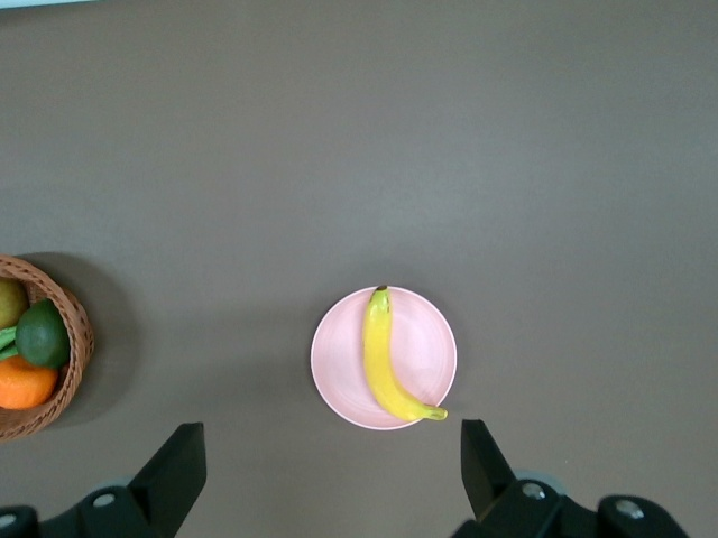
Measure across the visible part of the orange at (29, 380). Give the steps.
Physical size: about 5.5 cm
Edge pixels: (29, 363), (29, 407)
Size in pixels = 407 - 363 = 44 px
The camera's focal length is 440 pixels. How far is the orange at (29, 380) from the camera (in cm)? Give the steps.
Distance = focal length * physical size / size in pixels = 440 * 5.5 / 44 = 55.0 cm
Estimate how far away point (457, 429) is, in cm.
61.6
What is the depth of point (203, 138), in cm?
59.4
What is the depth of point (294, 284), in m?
0.606
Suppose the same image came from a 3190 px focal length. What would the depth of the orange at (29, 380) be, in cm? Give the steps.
Distance = focal length * physical size / size in pixels = 3190 * 5.5 / 44 = 398.8 cm
